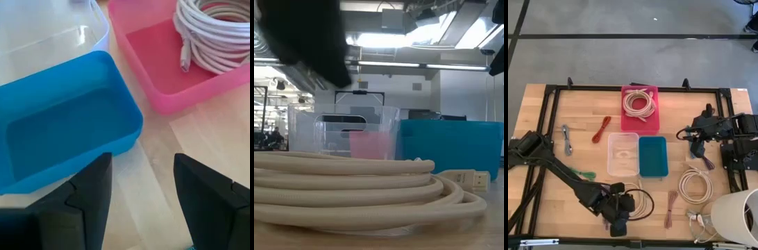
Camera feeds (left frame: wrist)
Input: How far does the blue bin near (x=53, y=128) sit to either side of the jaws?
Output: 112 mm left.
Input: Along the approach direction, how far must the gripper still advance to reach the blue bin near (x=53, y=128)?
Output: Around 202 mm.
